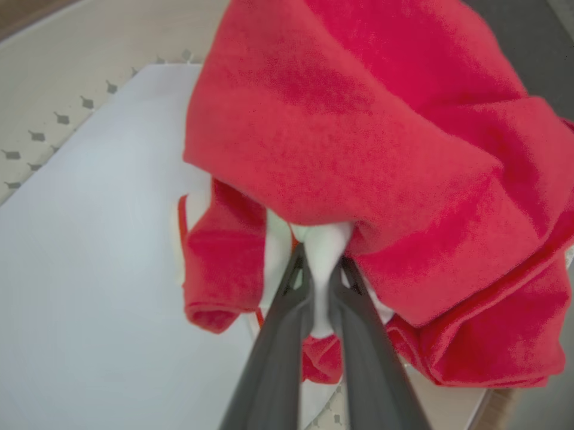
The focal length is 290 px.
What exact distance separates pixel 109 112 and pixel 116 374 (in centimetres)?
14.0

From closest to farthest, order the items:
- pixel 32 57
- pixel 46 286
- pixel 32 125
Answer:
1. pixel 32 57
2. pixel 32 125
3. pixel 46 286

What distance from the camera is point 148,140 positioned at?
170mm

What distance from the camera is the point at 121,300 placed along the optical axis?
16.5cm

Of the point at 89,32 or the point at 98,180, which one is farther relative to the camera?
the point at 98,180

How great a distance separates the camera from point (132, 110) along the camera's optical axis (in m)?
0.165

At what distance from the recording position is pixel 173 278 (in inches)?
6.78

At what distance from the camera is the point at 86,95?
0.479ft

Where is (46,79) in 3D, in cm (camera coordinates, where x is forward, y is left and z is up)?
(12.6, 9.8, 5.6)

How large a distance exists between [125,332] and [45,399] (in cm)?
5.0

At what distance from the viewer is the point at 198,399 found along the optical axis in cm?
17.1

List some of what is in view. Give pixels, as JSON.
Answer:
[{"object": "white lining cloth", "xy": [324, 259]}]

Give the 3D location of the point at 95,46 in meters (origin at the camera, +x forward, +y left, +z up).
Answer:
(0.130, 0.081, 0.071)

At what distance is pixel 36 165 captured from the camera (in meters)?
0.153

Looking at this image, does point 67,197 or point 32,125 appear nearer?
point 32,125

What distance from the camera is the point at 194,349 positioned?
17.1 cm

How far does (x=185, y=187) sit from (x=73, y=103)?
2.50 inches

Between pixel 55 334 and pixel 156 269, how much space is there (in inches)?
2.32
